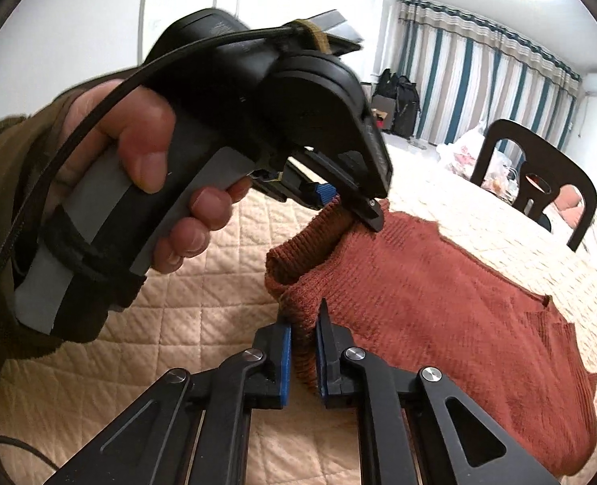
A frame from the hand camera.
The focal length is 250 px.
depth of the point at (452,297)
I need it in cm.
Looks like 16.4 centimeters.
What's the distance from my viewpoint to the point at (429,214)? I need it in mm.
It's about 286 millimeters away.
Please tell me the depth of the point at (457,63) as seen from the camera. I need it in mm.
2365 millimeters.
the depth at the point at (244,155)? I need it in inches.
About 3.5 inches from the camera.
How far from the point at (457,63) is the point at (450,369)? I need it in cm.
About 421.3 centimeters.
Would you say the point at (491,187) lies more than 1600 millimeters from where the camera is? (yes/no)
no
